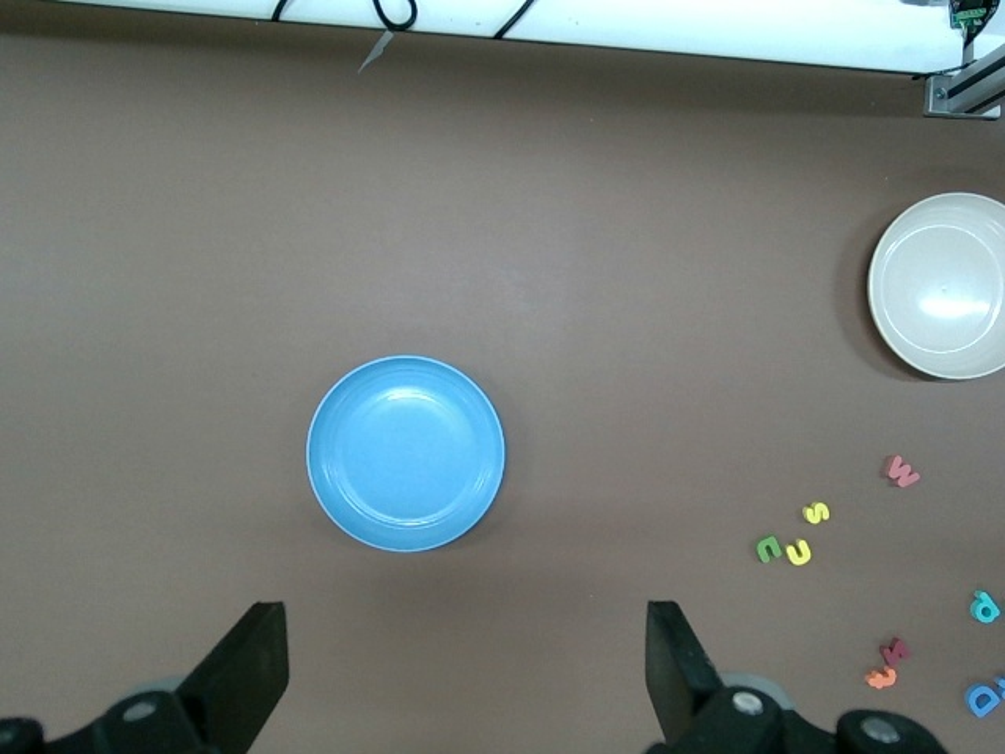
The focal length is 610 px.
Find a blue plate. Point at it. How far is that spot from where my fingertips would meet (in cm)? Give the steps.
Where the fingertips would meet: pixel (469, 614), depth ≈ 16.4 cm
Blue plate: pixel (405, 454), depth ≈ 62.8 cm
Forward = object depth - fingertip depth = 62.8 - 16.4 = 46.4 cm
Right of the fingertips ≈ -9.4 cm
Down from the fingertips ≈ 1.1 cm
Total distance = √(forward² + right² + down²) = √(46.4² + (-9.4)² + 1.1²) = 47.4 cm
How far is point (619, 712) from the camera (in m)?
0.645
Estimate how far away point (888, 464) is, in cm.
65.8
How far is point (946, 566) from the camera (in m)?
0.663
